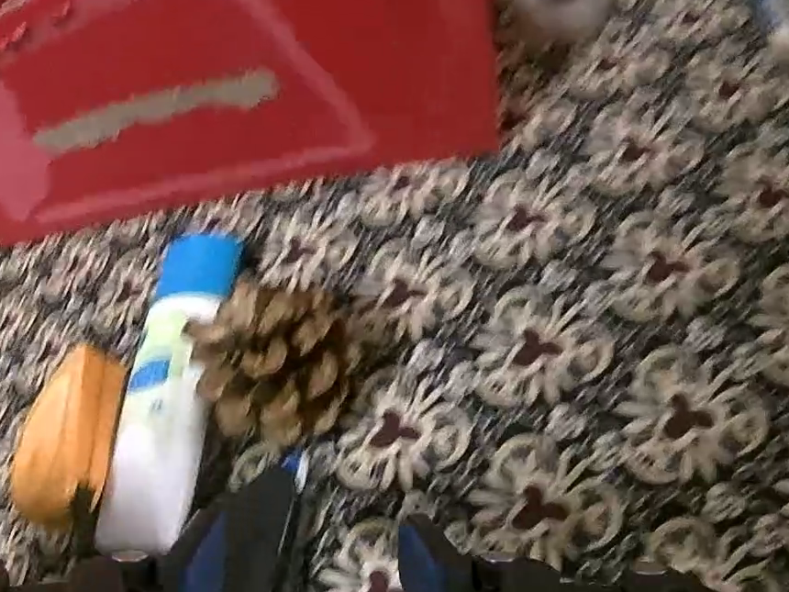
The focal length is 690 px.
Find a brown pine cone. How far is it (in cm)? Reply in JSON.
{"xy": [282, 358], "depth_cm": 19.5}
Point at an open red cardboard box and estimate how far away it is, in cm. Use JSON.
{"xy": [199, 63], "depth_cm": 22.3}
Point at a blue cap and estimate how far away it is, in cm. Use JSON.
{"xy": [202, 264], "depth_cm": 25.2}
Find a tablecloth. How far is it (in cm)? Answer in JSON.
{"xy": [768, 358], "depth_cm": 16.2}
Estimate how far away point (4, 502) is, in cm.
27.3
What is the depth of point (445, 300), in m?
0.221
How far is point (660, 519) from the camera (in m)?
0.159
